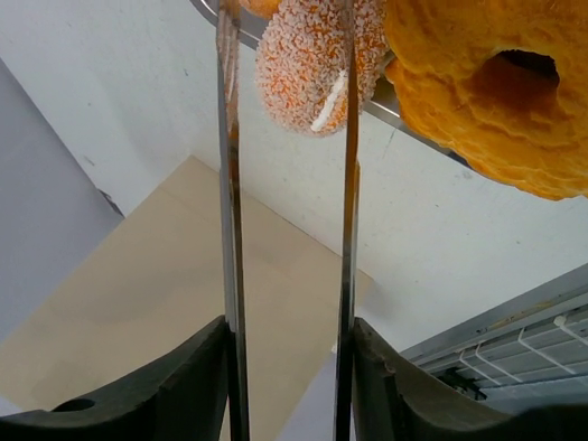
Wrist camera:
[request] Tracing a straight line with your finger from the pinkish sugared round bun near (302, 77) toward the ridged pastry near (579, 129), do you move left or right?
a. right b. left
[reply] a.
[request] Measuring how far the pinkish sugared round bun near (302, 77) is from the ridged pastry near (579, 129), with the tape's end hooked on the ridged pastry near (579, 129), which way does the tape run across the photo: left or right?
a. right b. left
[reply] b.
